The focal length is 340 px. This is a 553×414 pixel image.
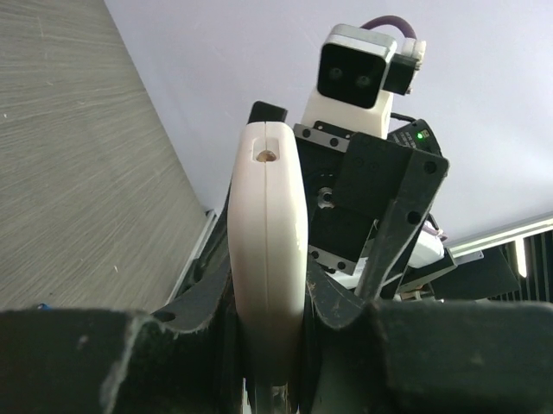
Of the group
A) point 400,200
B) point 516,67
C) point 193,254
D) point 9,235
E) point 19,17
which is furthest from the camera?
point 516,67

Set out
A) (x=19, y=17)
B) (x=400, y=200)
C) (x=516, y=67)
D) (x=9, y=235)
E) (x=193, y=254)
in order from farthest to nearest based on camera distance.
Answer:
(x=516, y=67), (x=193, y=254), (x=19, y=17), (x=9, y=235), (x=400, y=200)

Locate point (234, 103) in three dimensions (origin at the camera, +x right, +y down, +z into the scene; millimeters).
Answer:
(-89, -220, 705)

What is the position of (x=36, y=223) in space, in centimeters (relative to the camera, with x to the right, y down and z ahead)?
(-22.6, 1.4, 31.5)

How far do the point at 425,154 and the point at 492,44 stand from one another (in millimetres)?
649

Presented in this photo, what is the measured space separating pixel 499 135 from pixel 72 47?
0.818 meters

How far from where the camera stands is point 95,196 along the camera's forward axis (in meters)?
0.411

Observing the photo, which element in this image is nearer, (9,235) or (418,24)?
(9,235)

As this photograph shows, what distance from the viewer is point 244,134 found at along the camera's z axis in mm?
94

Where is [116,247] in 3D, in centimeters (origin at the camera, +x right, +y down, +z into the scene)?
(-20.0, 4.9, 42.0)

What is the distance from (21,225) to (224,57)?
505 mm

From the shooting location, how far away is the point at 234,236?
0.072 metres

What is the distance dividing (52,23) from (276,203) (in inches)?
20.72

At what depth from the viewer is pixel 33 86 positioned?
1.207 ft

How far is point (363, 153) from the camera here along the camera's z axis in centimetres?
21.5

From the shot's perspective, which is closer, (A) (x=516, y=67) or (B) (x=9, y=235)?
(B) (x=9, y=235)

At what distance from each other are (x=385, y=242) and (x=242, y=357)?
118 millimetres

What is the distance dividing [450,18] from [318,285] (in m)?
0.752

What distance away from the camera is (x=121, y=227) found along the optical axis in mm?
443

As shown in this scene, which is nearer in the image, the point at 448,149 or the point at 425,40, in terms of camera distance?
the point at 425,40

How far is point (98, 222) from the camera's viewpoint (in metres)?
0.403

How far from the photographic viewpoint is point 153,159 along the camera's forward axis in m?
0.597

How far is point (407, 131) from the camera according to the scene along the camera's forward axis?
11.17 inches
